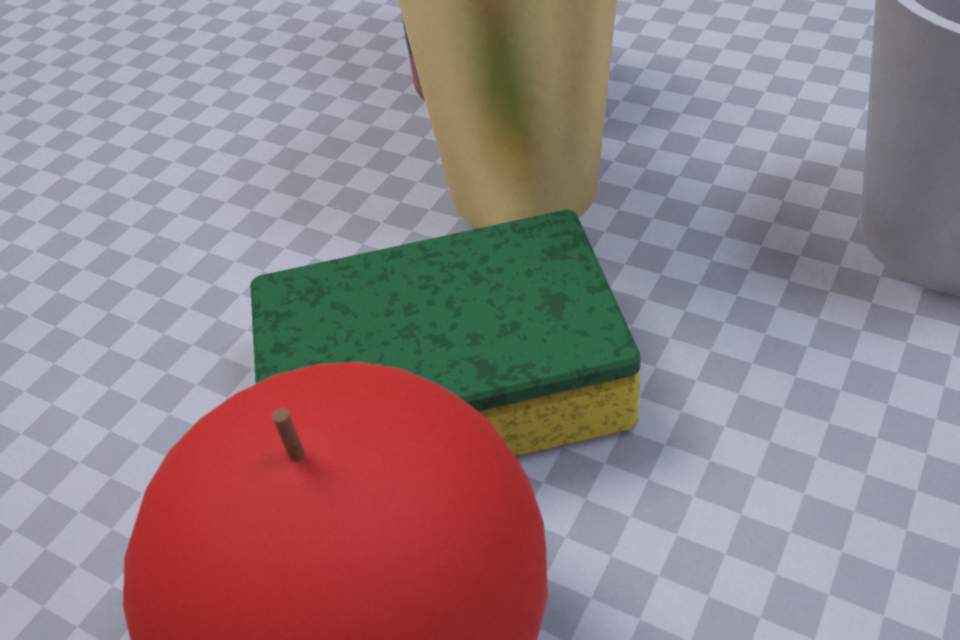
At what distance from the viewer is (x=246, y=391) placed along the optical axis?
0.160 metres

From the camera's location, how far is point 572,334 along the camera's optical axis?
21.0 centimetres

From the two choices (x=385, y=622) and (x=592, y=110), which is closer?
(x=385, y=622)

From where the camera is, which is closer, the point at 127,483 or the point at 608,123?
the point at 127,483

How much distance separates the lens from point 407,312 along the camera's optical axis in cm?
22.0

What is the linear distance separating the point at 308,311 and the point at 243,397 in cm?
6.7

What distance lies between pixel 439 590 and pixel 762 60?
25.5 centimetres

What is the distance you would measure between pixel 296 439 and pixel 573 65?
135mm

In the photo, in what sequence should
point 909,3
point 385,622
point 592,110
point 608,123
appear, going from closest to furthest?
1. point 385,622
2. point 909,3
3. point 592,110
4. point 608,123

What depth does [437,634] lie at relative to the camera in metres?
0.135

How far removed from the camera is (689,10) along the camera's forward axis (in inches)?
14.00

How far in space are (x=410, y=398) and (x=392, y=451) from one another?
0.045 ft

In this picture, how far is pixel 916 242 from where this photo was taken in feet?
0.774

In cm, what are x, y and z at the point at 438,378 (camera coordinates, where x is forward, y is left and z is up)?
(20.4, 0.9, -1.3)

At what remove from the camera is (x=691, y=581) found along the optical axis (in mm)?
194

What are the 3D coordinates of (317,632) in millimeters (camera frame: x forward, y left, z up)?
(130, 23, -44)

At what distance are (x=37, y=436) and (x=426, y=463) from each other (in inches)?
5.63

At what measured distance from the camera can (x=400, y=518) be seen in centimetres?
13.7

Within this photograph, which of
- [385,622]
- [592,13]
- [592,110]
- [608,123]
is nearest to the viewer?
[385,622]

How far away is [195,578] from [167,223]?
0.184m

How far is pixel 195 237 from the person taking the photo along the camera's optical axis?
0.949ft

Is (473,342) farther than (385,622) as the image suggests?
Yes

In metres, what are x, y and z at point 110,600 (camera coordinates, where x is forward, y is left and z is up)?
(0.204, 0.081, -0.062)
